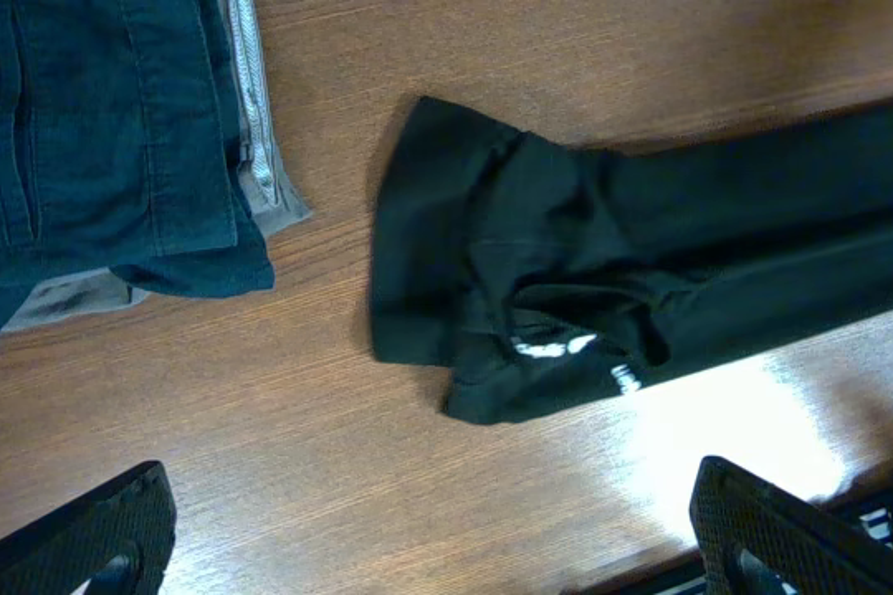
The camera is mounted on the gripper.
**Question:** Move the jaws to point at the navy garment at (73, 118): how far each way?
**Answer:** About 0.192 m left and 0.034 m up.

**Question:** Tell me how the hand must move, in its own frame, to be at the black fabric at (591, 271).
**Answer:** Move the gripper 0.113 m right, 0.084 m down and 0.291 m forward.

